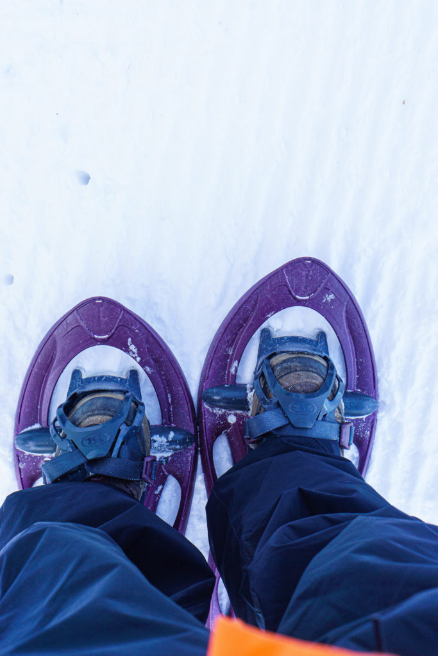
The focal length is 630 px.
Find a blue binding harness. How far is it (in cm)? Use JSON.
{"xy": [297, 404], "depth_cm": 66.2}
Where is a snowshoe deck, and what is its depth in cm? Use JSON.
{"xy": [231, 349], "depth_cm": 76.2}
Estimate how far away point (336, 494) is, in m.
0.520
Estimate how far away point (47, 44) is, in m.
0.743
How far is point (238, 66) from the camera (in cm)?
74.8
